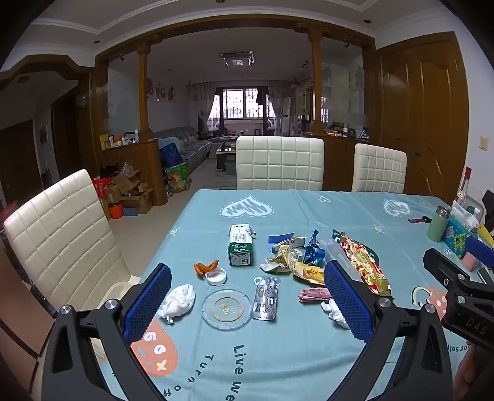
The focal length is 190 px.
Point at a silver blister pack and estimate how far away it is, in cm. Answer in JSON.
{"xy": [265, 297], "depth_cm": 30.4}
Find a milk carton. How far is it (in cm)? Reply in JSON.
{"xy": [240, 249], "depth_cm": 36.9}
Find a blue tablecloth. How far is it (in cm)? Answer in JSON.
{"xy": [308, 354], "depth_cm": 20.4}
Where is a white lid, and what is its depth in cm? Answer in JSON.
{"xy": [216, 275], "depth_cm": 34.6}
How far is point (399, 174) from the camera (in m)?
0.813
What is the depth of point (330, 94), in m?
2.110
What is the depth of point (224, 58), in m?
2.946
